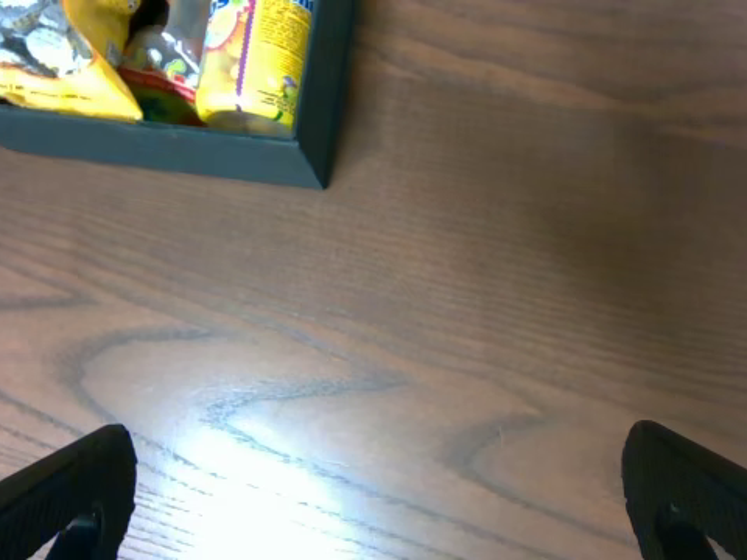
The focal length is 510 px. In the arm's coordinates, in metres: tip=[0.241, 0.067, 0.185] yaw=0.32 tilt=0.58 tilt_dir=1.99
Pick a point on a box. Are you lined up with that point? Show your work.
Box: at (143, 145)
Going straight down, the gripper lands at: (393, 391)
Gap right in the picture ~ -0.129 m
Gap up in the picture ~ 0.127 m
Picture right, in the arm's axes = (cos(yaw), sin(yaw)) = (cos(0.32), sin(0.32)) = (0.949, 0.315)
Picture up, in the arm's axes = (-sin(yaw), cos(yaw)) = (-0.315, 0.949)
Move = gap right * picture right + gap up * picture up = -0.129 * (0.949, 0.315) + 0.127 * (-0.315, 0.949) = (-0.162, 0.080) m
Goal = tip + move = (0.241, 0.067) + (-0.162, 0.080) = (0.079, 0.147) m
Length of the move = sqrt((-0.162)**2 + 0.080**2) = 0.181 m
Lined up (within 0.02 m)? 0.181 >= 0.02, so no
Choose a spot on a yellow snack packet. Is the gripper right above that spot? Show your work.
Yellow snack packet: at (22, 52)
Going straight down, the gripper lands at: (393, 391)
Gap right in the picture ~ -0.177 m
Gap up in the picture ~ 0.163 m
Picture right, in the arm's axes = (cos(yaw), sin(yaw)) = (cos(0.32), sin(0.32)) = (0.949, 0.315)
Picture up, in the arm's axes = (-sin(yaw), cos(yaw)) = (-0.315, 0.949)
Move = gap right * picture right + gap up * picture up = -0.177 * (0.949, 0.315) + 0.163 * (-0.315, 0.949) = (-0.219, 0.099) m
Goal = tip + move = (0.241, 0.067) + (-0.219, 0.099) = (0.022, 0.166) m
Length of the move = sqrt((-0.219)**2 + 0.099**2) = 0.240 m
Lined up (within 0.02 m)? 0.240 >= 0.02, so no
